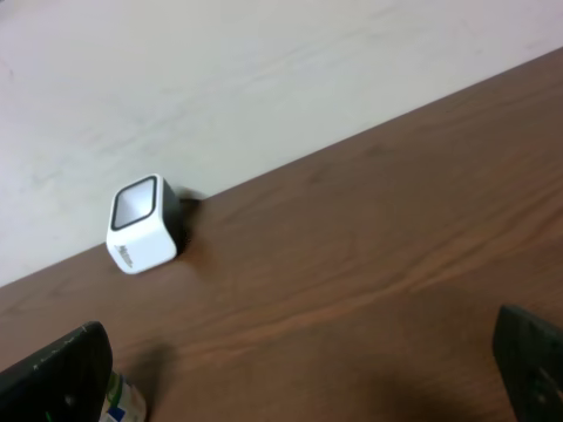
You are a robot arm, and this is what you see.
### Can you tell how far the spot at (520, 386) is from the camera? In metres, please. Reply in plain English.
Estimated at 0.083 m.

### Tell me the distance between the camera and the spot at (327, 237). In metres, please. Reply in plain English.
Somewhere near 0.409 m.

### Next, the distance between the spot at (354, 277) and the spot at (541, 45). In metres, please. Reply in plain English.
Roughly 0.466 m in a straight line.

